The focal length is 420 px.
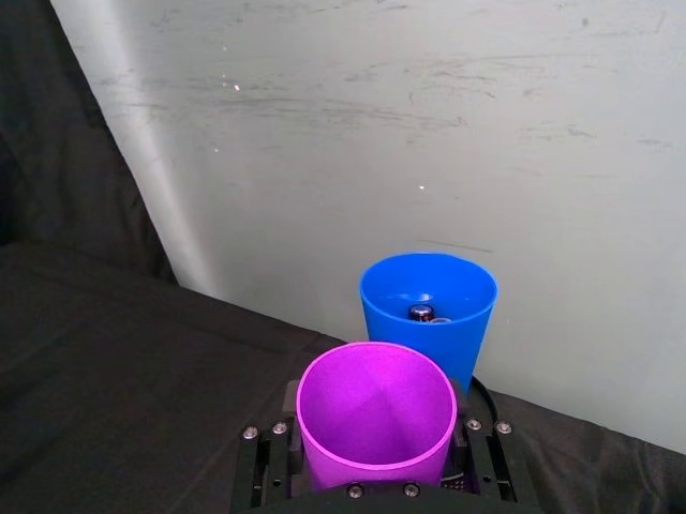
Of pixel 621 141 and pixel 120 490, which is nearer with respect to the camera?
pixel 120 490

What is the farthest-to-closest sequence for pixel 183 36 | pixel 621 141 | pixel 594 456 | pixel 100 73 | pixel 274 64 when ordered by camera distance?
pixel 100 73 → pixel 183 36 → pixel 274 64 → pixel 621 141 → pixel 594 456

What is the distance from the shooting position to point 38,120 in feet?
2.30

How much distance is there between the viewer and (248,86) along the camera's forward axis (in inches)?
26.51

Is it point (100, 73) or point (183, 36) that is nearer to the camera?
point (183, 36)

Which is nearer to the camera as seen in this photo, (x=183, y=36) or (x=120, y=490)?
(x=120, y=490)

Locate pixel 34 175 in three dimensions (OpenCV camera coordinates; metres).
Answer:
(-0.528, -0.143, 0.720)

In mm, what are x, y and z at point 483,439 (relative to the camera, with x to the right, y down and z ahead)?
(43, 55, 126)

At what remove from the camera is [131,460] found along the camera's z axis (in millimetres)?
333

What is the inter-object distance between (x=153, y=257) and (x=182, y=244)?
0.10 metres

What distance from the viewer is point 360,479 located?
98 millimetres

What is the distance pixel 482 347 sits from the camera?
723 millimetres

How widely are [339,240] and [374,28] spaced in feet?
1.13

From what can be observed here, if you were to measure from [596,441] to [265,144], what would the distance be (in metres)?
0.61

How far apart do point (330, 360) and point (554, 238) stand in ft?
1.69

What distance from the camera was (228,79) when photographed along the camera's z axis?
68.5 centimetres

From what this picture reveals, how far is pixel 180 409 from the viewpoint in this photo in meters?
0.37

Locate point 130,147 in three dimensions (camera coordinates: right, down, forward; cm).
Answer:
(-43.7, -22.9, 86.8)

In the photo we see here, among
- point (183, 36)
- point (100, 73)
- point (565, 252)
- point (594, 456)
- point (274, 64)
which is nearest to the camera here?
point (594, 456)

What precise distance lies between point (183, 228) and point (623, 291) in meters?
0.84

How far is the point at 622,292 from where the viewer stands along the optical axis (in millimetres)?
551

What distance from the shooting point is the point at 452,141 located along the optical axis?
55.8cm

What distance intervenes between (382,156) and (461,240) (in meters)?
0.17
